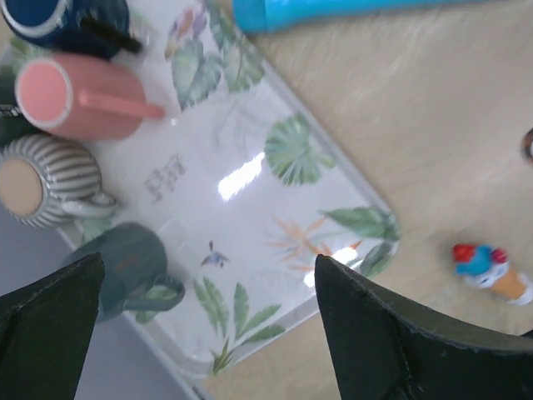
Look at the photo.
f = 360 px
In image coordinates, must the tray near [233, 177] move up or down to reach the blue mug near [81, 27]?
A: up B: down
A: up
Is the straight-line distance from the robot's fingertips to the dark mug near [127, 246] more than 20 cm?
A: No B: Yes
B: Yes
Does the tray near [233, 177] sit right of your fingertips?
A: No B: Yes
B: Yes
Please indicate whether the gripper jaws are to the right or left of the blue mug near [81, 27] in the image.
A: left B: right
B: right
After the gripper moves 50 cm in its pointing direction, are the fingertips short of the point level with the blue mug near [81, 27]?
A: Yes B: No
B: No
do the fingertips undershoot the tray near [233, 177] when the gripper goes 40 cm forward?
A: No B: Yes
A: No
